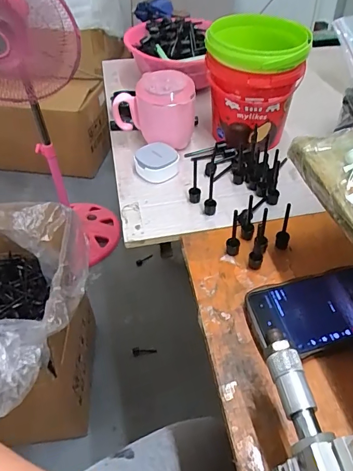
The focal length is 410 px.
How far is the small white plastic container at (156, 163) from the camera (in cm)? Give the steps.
Edges: (134, 162), (179, 162)
Actual size ~ 6.0 cm
Size in the image = 179 - 134 = 45 px
Distance = focal length * actual size / size in the image = 410 * 6.0 / 45 = 54.7 cm
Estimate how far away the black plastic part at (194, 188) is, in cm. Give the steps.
Edges: (194, 158), (194, 204)
Actual size ~ 5.6 cm
Size in the image = 204 - 158 = 46 px
Distance = focal length * actual size / size in the image = 410 * 5.6 / 46 = 49.9 cm
